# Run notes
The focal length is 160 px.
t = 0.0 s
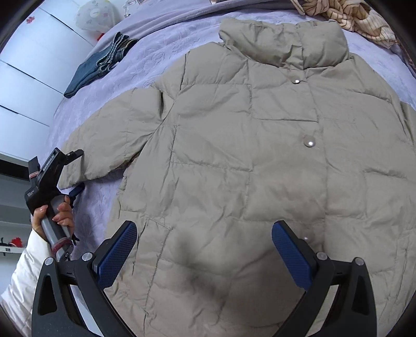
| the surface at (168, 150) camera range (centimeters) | 21 |
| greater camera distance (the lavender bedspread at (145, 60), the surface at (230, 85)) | lavender bedspread at (145, 60) |
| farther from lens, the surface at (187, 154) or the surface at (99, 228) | surface at (99, 228) |
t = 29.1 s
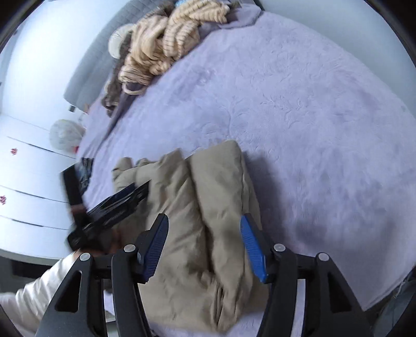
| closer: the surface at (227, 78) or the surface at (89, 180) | surface at (227, 78) |
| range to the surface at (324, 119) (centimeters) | 18 |
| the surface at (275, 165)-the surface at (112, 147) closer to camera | surface at (275, 165) |
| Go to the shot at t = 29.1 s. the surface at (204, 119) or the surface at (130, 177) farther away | surface at (204, 119) |
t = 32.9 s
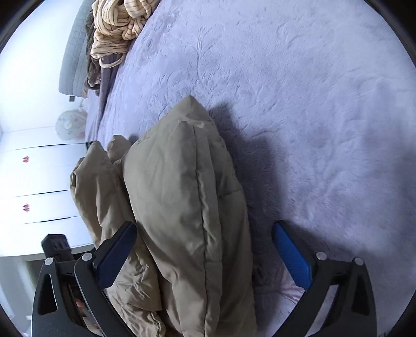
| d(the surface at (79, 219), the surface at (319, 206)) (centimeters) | 229 |
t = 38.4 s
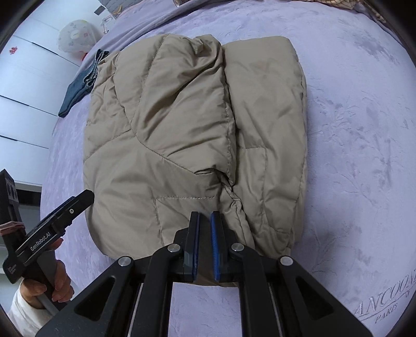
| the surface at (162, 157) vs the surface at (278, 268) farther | surface at (162, 157) |
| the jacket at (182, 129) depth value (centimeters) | 11 |
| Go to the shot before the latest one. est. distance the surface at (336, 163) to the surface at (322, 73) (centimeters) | 6 |
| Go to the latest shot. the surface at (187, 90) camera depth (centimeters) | 12 |
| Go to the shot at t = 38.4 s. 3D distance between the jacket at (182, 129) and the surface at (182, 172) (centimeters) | 3 |
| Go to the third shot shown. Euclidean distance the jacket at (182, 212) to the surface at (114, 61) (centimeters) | 64 |
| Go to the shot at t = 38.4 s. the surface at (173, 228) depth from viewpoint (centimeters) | 11 |
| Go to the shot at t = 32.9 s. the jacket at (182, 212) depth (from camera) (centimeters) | 8 |
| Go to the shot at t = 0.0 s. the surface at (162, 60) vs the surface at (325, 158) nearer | surface at (325, 158) |
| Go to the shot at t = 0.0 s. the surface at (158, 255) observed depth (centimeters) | 18 |
